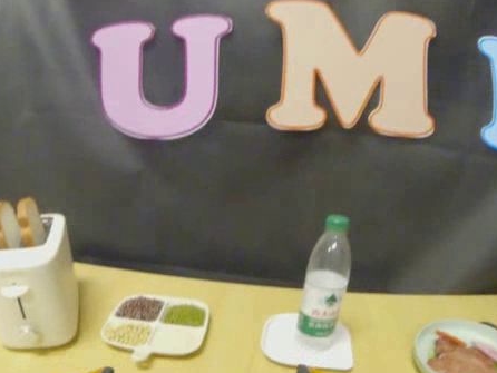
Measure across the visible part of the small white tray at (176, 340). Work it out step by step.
Actual size ~ 16.6 cm
Opposite edges: (101, 328), (207, 328)
Size in pixels = 207 - 101 = 106 px
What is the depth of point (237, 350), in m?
0.515
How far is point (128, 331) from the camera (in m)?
0.528
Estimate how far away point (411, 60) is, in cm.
57.1
